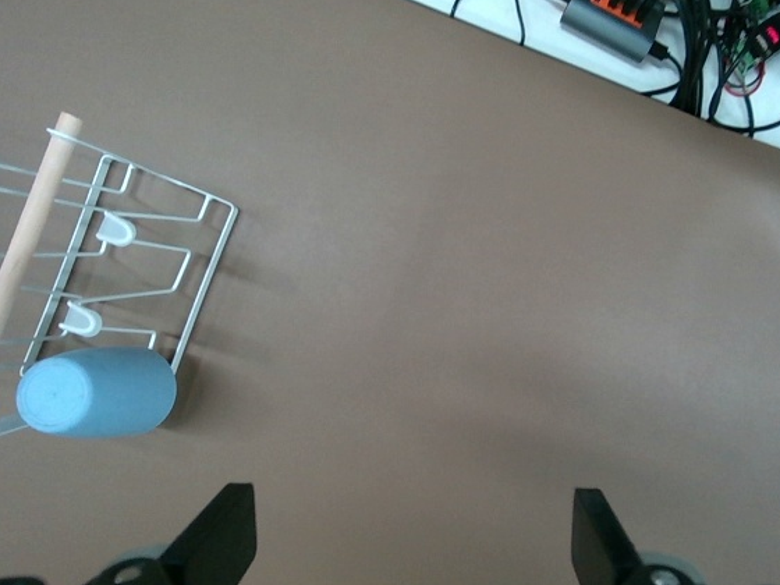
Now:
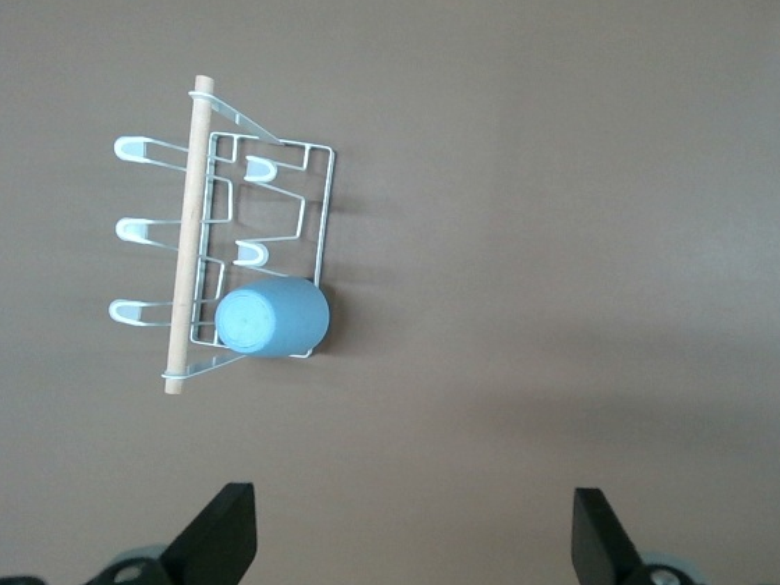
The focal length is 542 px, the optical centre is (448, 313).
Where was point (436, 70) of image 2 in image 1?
[366, 152]
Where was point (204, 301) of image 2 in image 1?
[44, 338]
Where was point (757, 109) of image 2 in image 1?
[677, 271]
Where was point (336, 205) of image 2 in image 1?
[226, 265]
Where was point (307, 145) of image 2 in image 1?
[208, 195]
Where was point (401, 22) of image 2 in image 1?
[341, 94]
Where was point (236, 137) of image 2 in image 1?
[131, 166]
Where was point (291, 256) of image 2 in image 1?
[162, 310]
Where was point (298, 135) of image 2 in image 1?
[201, 183]
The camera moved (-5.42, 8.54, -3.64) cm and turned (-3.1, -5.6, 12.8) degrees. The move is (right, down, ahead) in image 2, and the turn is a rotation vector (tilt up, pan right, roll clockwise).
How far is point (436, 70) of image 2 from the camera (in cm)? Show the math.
Same point in image 1: (366, 152)
Lens distortion: small
Without the rotation = (366, 152) rotated by (3.1, 5.6, -12.8) degrees = (381, 139)
Shift in y = 139 − 70 = 69 px
Pixels from centre = 139 − 313 = -174 px
Depth = (focal length × move down − pixels from centre × move ahead) / shift = (542 × 8.54 − (-174) × (-3.64)) / 69 = (4628.68 − 633.36) / 69 = 3995.32 / 69 = 57.9 cm
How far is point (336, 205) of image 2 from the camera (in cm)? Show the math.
Same point in image 1: (226, 265)
Lens distortion: small
Without the rotation = (226, 265) rotated by (3.1, 5.6, -12.8) degrees = (276, 281)
Shift in y = 281 − 205 = 76 px
Pixels from centre = 281 − 313 = -32 px
Depth = (focal length × move down − pixels from centre × move ahead) / shift = (542 × 8.54 − (-32) × (-3.64)) / 76 = (4628.68 − 116.48) / 76 = 4512.2 / 76 = 59.4 cm
